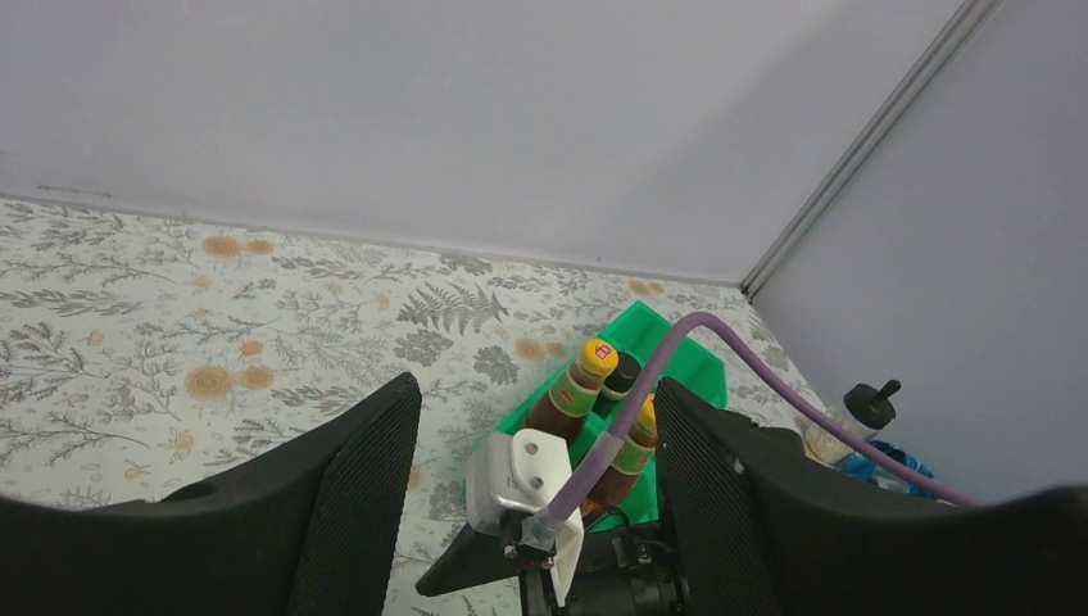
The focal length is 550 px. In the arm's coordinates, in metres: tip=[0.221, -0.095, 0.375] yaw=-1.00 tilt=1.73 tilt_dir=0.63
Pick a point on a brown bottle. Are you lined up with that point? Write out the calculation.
Brown bottle: pixel (561, 410)
Spot straight below the gripper: below the image
Error right in the image ~ 0.107 m
Error up in the image ~ 0.212 m
Image right, in the arm's axes = (cos(yaw), sin(yaw)) = (cos(-1.00), sin(-1.00)) = (0.540, -0.841)
Image up, in the arm's axes = (-sin(yaw), cos(yaw)) = (0.841, 0.540)
Move = error right * image right + error up * image up = 0.107 * (0.540, -0.841) + 0.212 * (0.841, 0.540) = (0.236, 0.024) m
Goal = tip + move = (0.221, -0.095) + (0.236, 0.024) = (0.457, -0.071) m
Distance to move = sqrt(0.236**2 + 0.024**2) = 0.237 m
Lined up (within 0.02 m)? 0.237 >= 0.02, so no
